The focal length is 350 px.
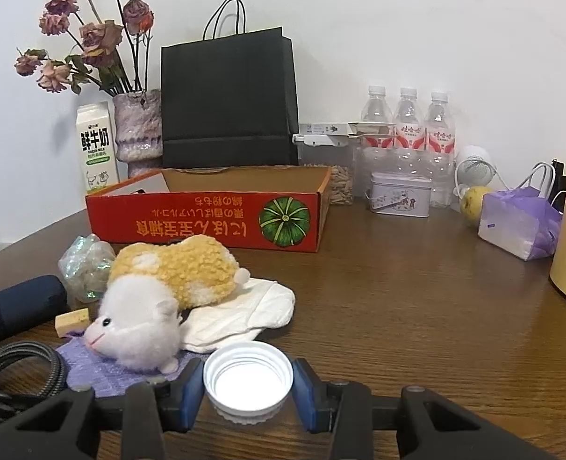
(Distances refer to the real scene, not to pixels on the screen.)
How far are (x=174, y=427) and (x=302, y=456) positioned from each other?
9.3 centimetres

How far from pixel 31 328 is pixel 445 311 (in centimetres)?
37.1

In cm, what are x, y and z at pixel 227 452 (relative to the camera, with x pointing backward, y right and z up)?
(-14.6, -2.6, -11.0)

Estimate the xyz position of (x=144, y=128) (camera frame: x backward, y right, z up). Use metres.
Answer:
(-0.638, -0.270, 0.212)

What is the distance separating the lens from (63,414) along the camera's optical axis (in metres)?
0.066

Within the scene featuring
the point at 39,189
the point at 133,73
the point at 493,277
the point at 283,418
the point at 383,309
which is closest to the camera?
the point at 283,418

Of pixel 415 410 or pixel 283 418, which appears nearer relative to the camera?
pixel 415 410

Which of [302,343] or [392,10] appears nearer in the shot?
[302,343]

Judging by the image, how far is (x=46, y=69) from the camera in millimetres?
516

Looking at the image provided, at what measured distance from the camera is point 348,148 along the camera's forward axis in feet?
1.899

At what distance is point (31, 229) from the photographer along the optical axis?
3.123 ft

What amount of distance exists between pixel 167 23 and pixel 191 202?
0.548 meters

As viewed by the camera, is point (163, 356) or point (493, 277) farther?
point (493, 277)

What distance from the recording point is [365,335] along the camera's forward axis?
245 millimetres

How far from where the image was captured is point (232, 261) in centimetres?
26.8

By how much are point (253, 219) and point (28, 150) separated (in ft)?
3.003

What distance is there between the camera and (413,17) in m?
0.571

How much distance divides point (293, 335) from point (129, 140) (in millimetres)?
569

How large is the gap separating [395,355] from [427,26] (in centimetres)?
64.8

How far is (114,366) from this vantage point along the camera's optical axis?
0.636 ft

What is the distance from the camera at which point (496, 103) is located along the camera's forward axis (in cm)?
58.1

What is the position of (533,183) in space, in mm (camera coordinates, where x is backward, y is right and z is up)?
(-601, 540, 124)

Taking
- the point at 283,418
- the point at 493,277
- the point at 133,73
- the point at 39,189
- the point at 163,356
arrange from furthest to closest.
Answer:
the point at 39,189 > the point at 133,73 > the point at 493,277 > the point at 163,356 > the point at 283,418
